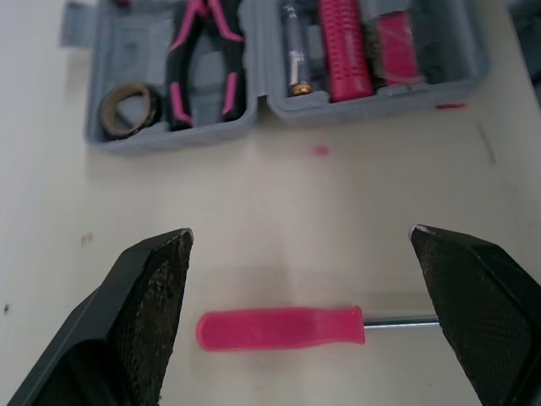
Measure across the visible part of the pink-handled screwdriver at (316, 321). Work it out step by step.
Real size ≈ 1.6 cm
Edge pixels: (316, 309), (318, 345)
Apparent size = √((318 - 316)² + (345 - 309)²) = 36 px
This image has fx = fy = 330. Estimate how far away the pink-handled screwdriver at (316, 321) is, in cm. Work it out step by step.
Depth = focal length × real size / apparent size = 330 × 1.6 / 36 = 14.7 cm
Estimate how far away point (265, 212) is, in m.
0.19
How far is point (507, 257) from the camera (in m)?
0.07
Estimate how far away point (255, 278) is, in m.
0.18
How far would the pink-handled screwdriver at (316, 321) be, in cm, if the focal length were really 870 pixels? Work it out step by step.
Depth = focal length × real size / apparent size = 870 × 1.6 / 36 = 38.7 cm
